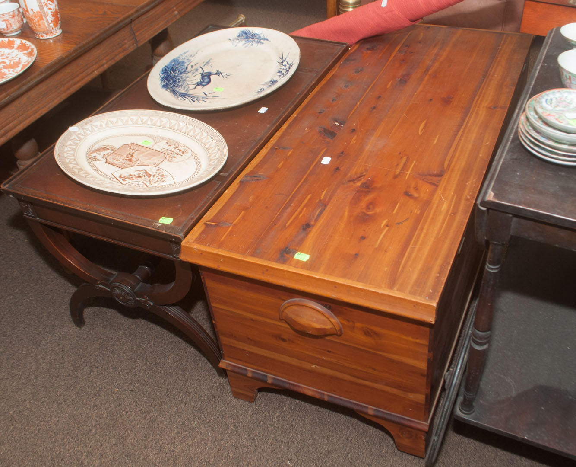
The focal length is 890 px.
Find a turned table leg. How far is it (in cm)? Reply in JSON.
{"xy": [485, 308], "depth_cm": 164.5}
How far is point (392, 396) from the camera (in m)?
1.802
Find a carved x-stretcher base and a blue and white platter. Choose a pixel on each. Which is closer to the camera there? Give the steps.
Carved x-stretcher base: at (129, 289), depth ≈ 199.6 cm
Blue and white platter: at (223, 68), depth ≈ 225.0 cm
Depths: 199.6 < 225.0
Closer: carved x-stretcher base
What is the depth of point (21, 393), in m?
2.106
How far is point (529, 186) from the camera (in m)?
1.515
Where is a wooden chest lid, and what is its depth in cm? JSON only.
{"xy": [371, 172], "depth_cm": 185.8}
